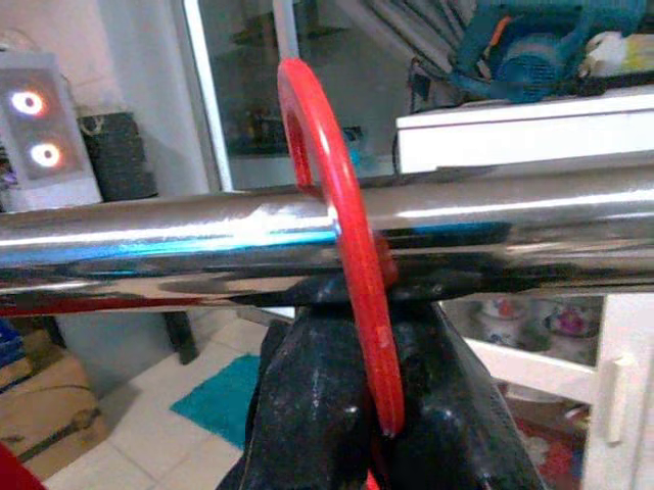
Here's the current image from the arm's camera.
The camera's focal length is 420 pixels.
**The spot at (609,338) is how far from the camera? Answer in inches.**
21.8 inches

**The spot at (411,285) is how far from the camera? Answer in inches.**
2.8 inches

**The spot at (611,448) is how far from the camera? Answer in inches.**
23.7 inches

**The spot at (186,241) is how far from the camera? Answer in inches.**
3.1 inches

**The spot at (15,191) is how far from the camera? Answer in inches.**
38.7 inches

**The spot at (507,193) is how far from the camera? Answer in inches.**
2.8 inches

